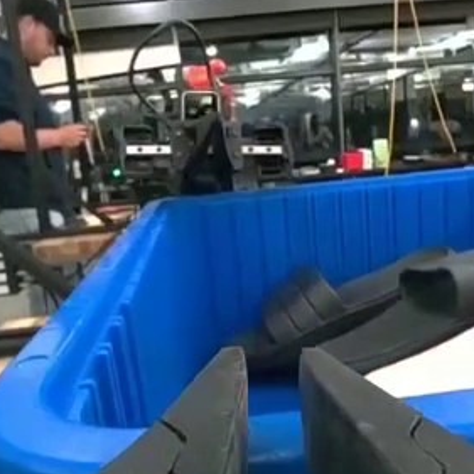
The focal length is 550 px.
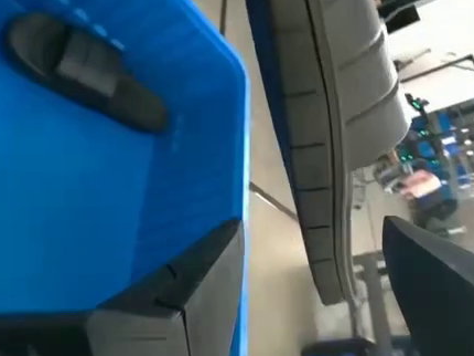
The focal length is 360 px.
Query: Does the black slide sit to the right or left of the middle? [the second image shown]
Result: Left
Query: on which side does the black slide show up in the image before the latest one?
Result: Right
